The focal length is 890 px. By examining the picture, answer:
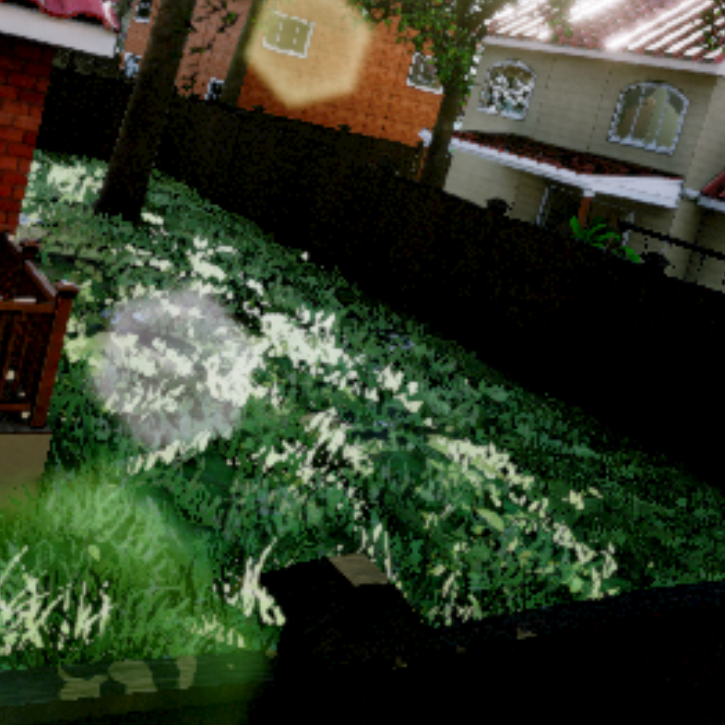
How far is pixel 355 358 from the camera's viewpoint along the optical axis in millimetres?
12738

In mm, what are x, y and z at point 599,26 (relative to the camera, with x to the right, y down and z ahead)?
(6513, -9262, 23978)

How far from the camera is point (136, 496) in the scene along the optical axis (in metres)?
7.60

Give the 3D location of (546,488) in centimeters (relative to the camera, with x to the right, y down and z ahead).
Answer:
(197, 129, 1057)

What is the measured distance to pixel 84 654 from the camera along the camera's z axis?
18.3 feet

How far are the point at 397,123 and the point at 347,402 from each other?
26.9 meters

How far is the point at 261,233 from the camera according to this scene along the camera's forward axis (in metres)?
19.8

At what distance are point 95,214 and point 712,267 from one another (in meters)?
14.7

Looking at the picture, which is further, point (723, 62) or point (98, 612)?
point (723, 62)

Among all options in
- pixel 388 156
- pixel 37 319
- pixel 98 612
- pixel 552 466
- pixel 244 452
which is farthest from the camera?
pixel 388 156

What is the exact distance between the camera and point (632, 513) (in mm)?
10014

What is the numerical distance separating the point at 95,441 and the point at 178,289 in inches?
215

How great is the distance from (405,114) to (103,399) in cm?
2942

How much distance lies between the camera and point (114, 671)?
6.61 feet

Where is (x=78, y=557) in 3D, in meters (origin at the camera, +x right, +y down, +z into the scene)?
(-2.06, 1.37, 6.57)

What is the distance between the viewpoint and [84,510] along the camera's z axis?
22.4ft

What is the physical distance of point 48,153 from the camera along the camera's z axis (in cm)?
2312

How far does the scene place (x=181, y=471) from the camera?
310 inches

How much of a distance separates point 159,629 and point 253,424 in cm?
381

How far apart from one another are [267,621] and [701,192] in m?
18.9

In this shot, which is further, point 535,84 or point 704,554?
point 535,84

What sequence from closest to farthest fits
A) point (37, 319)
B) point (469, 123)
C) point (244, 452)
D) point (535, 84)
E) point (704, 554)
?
point (37, 319)
point (244, 452)
point (704, 554)
point (535, 84)
point (469, 123)
